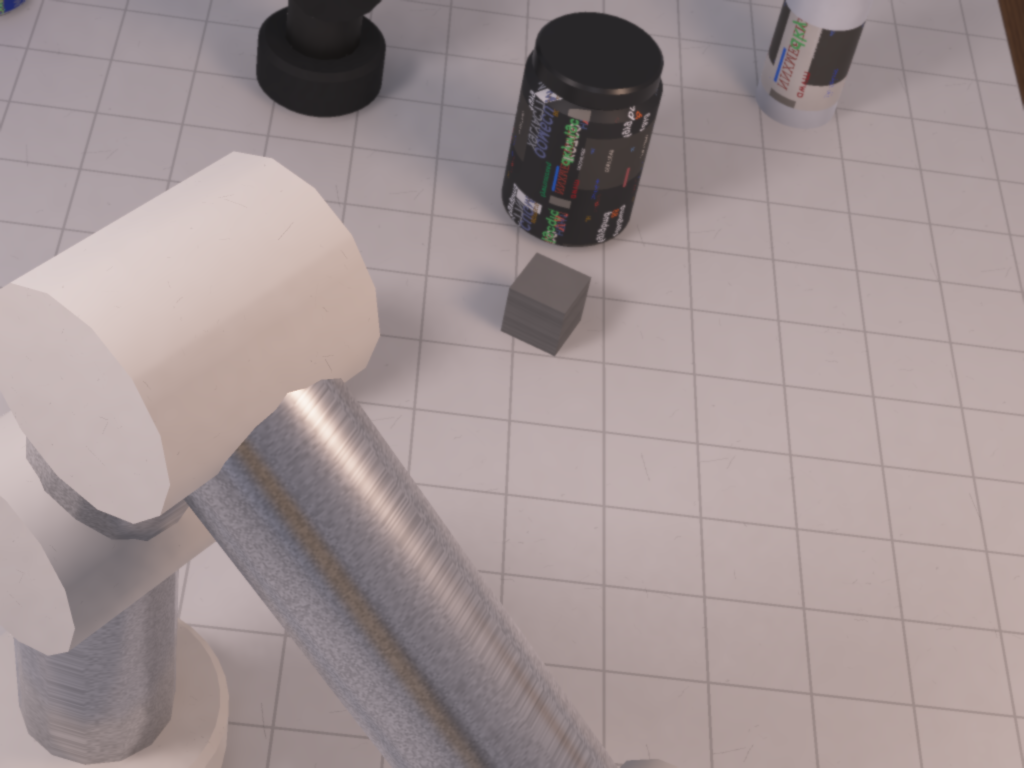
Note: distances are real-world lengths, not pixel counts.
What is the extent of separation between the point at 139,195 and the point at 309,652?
522 mm

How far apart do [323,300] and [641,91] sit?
483 mm

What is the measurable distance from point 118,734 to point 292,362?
0.270 m

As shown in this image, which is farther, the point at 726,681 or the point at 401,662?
the point at 726,681

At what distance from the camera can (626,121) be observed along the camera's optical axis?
106.7 cm

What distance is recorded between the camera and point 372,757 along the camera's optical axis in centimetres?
88.6

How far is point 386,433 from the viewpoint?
1.020m

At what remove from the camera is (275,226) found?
0.612 meters

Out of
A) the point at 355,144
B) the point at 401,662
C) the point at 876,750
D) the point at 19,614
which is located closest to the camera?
the point at 401,662

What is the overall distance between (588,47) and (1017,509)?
1.149ft

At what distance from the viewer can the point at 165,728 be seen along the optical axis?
840 mm

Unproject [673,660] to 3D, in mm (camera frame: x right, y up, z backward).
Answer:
(80, -137, -948)

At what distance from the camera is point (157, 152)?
1.144 m

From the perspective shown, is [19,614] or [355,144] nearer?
[19,614]

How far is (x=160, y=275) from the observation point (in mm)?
587

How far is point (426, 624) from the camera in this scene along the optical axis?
0.649 metres

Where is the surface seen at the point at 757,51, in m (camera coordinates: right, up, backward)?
(0.167, 0.227, -1.300)

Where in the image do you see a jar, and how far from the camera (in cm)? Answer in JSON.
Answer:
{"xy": [582, 129], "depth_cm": 106.7}
